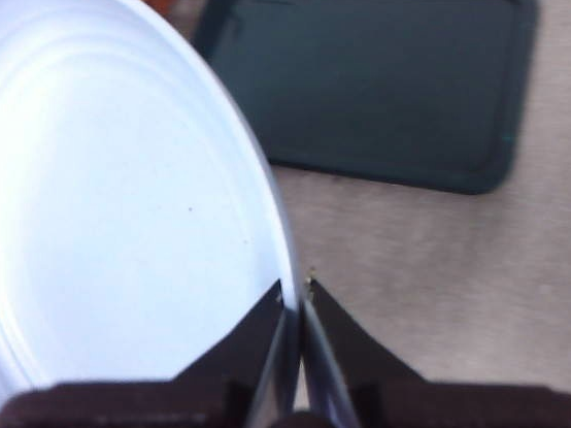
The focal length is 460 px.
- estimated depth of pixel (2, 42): 163 mm.
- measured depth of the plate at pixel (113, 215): 171 mm.
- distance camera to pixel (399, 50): 346 mm.
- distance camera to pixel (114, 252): 174 mm.
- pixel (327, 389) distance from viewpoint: 93 mm.
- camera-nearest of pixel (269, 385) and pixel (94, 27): Pixel (269, 385).
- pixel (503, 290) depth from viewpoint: 278 mm.
